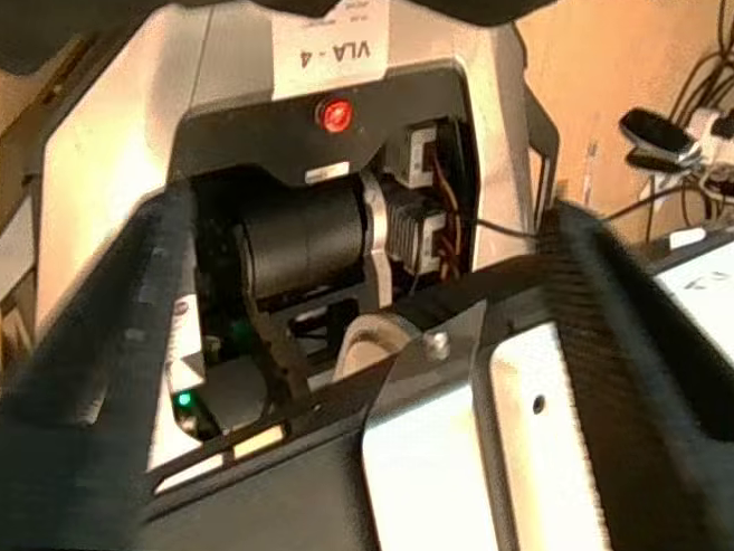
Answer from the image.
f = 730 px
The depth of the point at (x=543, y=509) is 31.9cm.
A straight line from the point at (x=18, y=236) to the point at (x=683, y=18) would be 105.2cm long.
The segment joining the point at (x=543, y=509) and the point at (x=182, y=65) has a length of 38.7cm.
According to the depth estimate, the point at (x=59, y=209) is 50.5cm from the camera.
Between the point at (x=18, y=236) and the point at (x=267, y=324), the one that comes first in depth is the point at (x=18, y=236).
